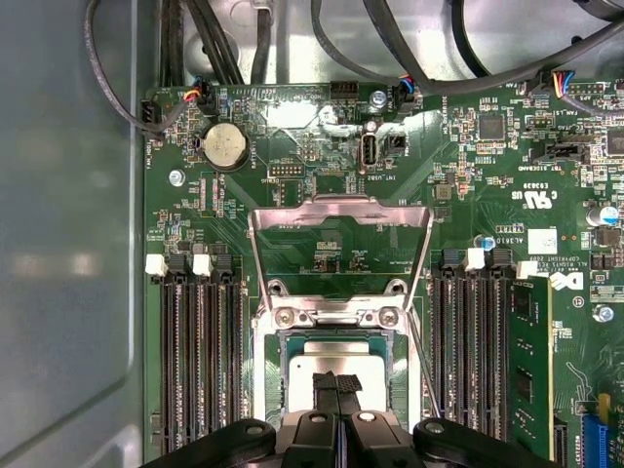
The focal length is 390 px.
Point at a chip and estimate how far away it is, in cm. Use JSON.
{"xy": [490, 122], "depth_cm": 17.7}
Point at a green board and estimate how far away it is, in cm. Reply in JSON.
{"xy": [464, 163], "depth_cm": 17.7}
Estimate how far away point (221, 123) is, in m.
0.18
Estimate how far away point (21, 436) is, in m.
0.11
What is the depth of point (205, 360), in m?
0.18
